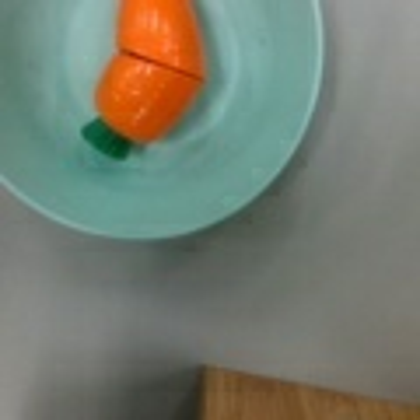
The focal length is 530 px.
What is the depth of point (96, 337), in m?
0.261
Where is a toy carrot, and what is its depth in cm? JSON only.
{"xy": [148, 75], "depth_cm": 19.6}
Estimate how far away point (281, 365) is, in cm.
26.4
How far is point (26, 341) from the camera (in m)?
0.261
